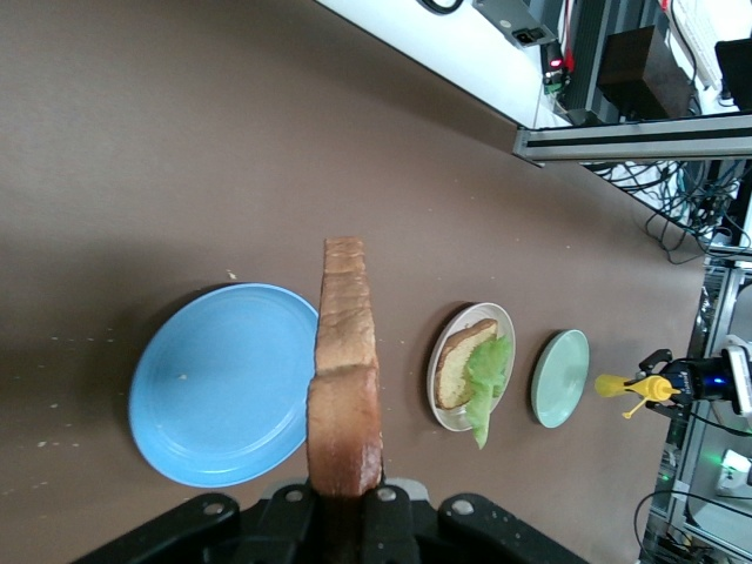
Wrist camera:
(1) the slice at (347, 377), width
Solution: I'd put it at 0.7in.
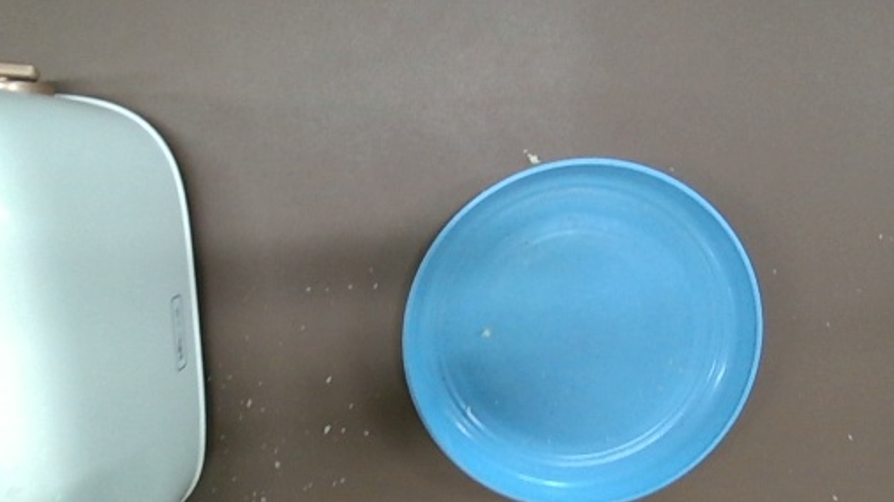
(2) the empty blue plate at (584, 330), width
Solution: I'd put it at 7.8in.
